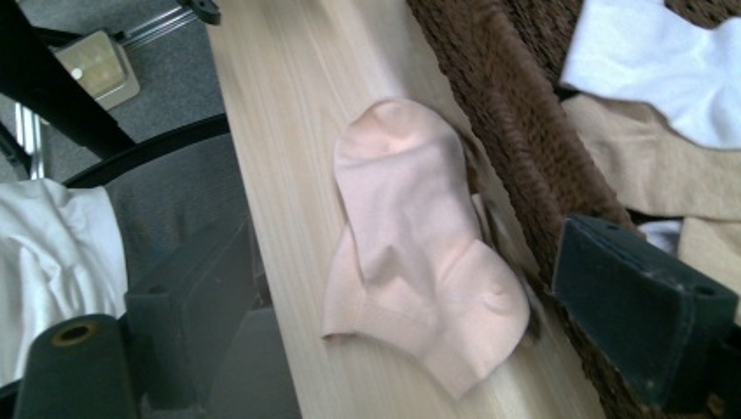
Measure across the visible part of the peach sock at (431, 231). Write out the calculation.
True size ≈ 15.4 cm
Edge pixels: (422, 363), (440, 117)
Apparent size = √((440 − 422)² + (363 − 117)²) = 247 px
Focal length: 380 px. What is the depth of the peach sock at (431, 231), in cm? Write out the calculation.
Depth = focal length × true size / apparent size = 380 × 15.4 / 247 = 23.7 cm
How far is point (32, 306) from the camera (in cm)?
26.6
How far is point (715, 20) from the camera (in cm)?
24.1
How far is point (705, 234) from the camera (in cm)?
18.7
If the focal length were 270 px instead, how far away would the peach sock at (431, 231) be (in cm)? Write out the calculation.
Depth = focal length × true size / apparent size = 270 × 15.4 / 247 = 16.8 cm
